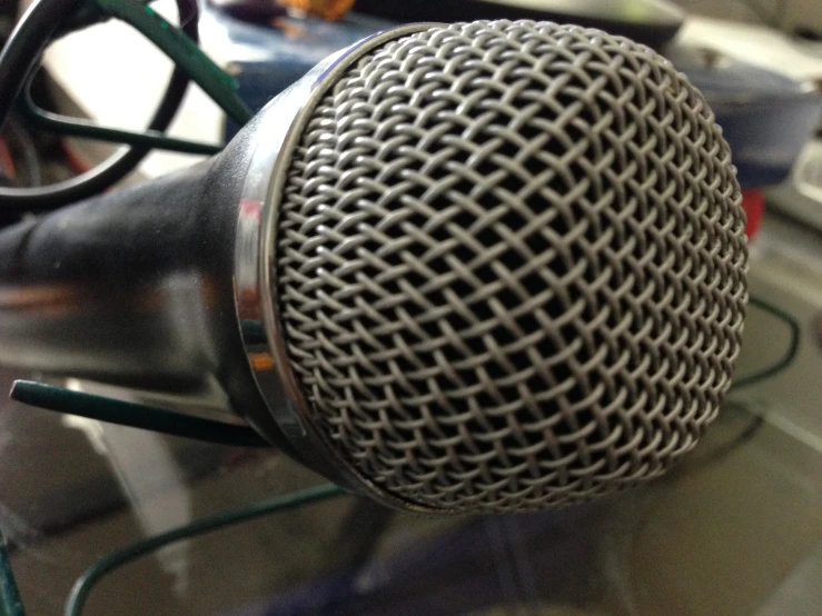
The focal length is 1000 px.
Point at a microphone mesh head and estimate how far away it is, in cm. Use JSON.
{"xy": [509, 265], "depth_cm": 9.4}
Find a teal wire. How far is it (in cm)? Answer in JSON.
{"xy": [132, 414], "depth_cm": 14.1}
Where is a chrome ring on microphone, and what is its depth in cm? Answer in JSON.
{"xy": [265, 257], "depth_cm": 10.6}
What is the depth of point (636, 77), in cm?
10.0
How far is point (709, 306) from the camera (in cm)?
10.5
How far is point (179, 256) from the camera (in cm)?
12.5
